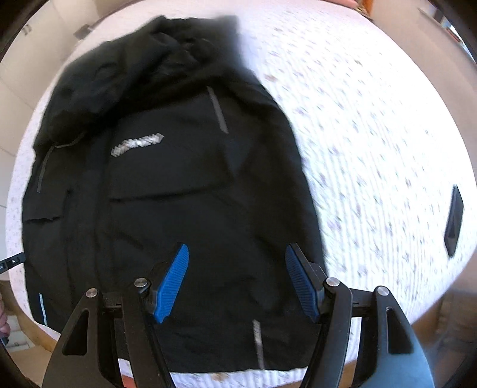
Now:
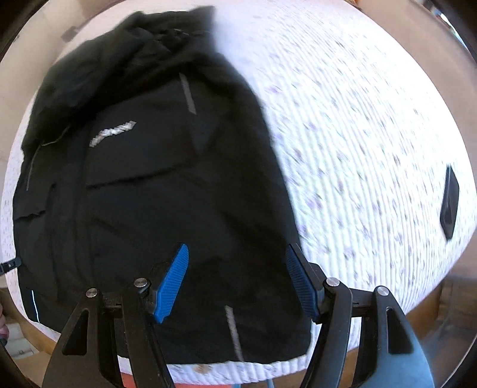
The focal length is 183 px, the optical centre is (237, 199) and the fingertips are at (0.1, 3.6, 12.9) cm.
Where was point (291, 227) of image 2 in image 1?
[315, 248]
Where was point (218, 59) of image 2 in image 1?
[246, 75]
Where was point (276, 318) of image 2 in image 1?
[299, 330]
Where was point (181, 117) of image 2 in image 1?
[212, 135]
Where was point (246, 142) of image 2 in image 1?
[280, 167]
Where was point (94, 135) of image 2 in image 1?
[117, 144]
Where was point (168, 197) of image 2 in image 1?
[200, 217]
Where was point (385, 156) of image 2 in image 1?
[398, 180]
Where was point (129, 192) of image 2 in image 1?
[158, 209]
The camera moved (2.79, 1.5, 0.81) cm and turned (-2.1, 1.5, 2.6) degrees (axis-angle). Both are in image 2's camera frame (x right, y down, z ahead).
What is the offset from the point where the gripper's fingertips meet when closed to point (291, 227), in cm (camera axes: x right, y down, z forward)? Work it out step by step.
Match in image 1: (315, 248)
Lens distortion: too large to triangulate
Estimated depth ≈ 15.0 cm
Right of the camera ≈ 4.6 cm
Down from the camera ≈ 2.4 cm
Offset = (right, down, depth) − fingertips = (4.6, 2.4, 15.0) − (0.1, 3.6, 12.9) = (4.5, -1.2, 2.1) cm
Is that point where the fingertips would close? no
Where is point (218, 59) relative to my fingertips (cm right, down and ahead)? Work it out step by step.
Match in image 1: (246, 75)
Lens distortion: too large to triangulate
Estimated depth ≈ 19.9 cm
Right of the camera ≈ -2.6 cm
Down from the camera ≈ -19.6 cm
Offset = (right, down, depth) − fingertips = (-2.6, -19.6, 19.9) − (0.1, 3.6, 12.9) = (-2.7, -23.2, 7.0) cm
Is that point where the fingertips would close? no
